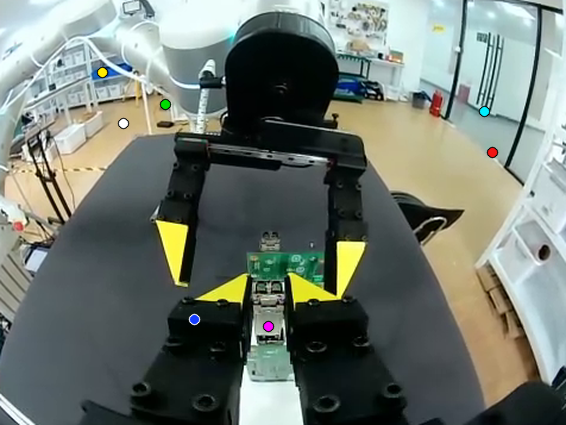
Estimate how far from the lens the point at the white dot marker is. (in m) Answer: Approximately 2.77 meters
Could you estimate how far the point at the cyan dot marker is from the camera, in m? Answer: Approximately 2.65 meters
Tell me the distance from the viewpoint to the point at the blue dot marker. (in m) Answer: Approximately 0.07 meters
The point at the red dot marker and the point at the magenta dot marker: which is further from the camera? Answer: The point at the red dot marker
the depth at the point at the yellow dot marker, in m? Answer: Approximately 3.14 meters
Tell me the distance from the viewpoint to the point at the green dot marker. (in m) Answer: Approximately 3.24 meters
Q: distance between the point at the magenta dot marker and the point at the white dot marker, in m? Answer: Approximately 3.64 meters
